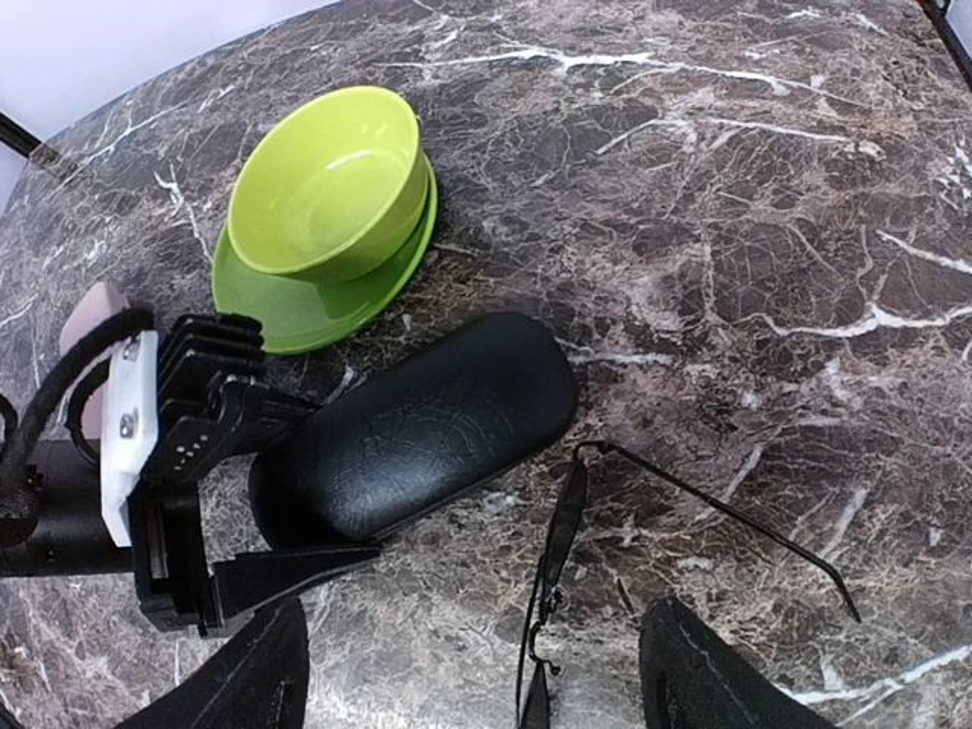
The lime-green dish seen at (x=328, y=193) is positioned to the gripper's left.
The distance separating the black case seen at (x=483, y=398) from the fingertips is 116 mm.
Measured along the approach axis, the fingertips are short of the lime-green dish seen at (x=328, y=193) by 237 mm.
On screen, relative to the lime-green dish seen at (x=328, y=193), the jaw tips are lower.
